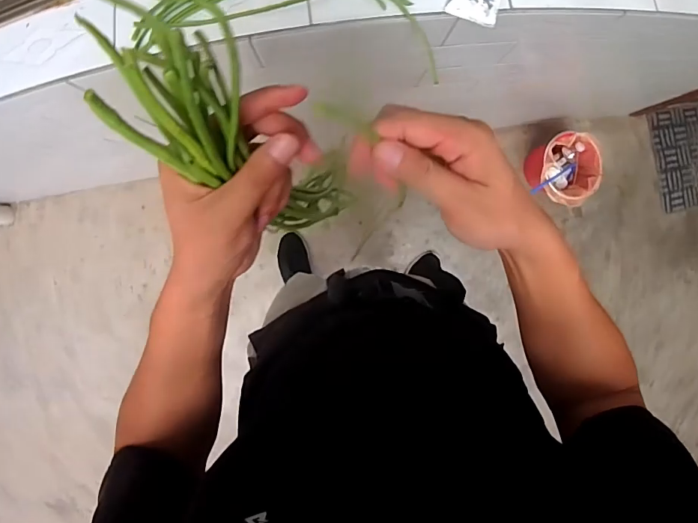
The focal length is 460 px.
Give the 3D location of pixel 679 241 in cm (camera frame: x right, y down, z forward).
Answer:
(138.8, -3.2, 158.9)

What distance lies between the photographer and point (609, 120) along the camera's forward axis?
1462mm

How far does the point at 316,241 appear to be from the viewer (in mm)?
1548

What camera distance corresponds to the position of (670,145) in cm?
153.9

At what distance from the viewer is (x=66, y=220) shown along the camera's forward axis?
1.63 m

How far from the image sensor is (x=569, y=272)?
1.040 feet

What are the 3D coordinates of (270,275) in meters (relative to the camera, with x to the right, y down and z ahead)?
(-0.257, 0.049, 1.502)

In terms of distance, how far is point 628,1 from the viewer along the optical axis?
49.0 cm

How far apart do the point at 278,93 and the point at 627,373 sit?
0.38 m

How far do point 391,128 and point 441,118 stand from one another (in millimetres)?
30

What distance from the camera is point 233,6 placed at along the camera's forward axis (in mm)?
481

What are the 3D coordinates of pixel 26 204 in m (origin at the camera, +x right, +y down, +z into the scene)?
(-1.334, -0.178, 1.559)

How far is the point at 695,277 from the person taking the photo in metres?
1.62

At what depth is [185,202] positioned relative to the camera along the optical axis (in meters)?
0.27

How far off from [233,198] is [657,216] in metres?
1.86

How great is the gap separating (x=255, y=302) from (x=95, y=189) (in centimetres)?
89.7
